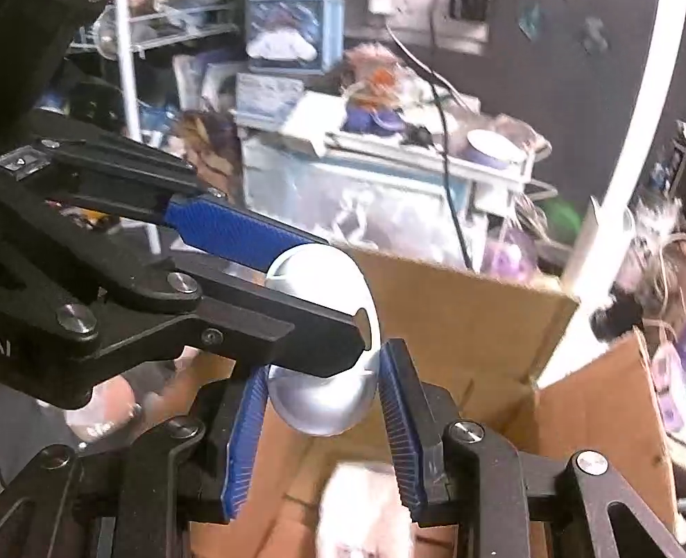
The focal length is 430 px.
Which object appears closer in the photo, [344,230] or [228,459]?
[228,459]

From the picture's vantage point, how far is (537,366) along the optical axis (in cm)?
21.6

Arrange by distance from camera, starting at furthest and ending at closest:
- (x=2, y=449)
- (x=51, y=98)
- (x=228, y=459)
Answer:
(x=51, y=98), (x=2, y=449), (x=228, y=459)

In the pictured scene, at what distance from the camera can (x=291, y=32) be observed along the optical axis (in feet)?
1.290

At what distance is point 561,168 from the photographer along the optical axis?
497 mm

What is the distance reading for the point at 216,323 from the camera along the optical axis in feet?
0.290

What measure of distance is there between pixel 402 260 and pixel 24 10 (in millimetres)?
182

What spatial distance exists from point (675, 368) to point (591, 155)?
290 mm

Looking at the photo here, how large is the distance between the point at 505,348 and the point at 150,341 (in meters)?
0.189

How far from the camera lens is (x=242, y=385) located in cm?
9.8

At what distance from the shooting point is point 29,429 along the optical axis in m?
0.283

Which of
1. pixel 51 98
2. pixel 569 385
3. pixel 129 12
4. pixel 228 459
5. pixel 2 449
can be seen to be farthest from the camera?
pixel 51 98

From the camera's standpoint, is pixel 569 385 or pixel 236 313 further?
pixel 569 385

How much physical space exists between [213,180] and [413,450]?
49.5 cm

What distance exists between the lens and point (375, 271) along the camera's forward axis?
0.215m

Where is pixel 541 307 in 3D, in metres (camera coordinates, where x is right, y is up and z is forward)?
(0.098, -0.015, 0.195)

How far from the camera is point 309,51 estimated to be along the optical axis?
39.8 centimetres

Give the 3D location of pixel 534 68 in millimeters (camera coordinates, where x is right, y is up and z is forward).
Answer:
(241, 252, 443)

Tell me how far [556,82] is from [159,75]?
0.533m

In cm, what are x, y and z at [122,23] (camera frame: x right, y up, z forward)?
(-21.5, 24.7, 32.3)

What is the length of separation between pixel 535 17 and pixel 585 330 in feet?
1.197

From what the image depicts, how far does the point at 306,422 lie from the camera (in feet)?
0.393
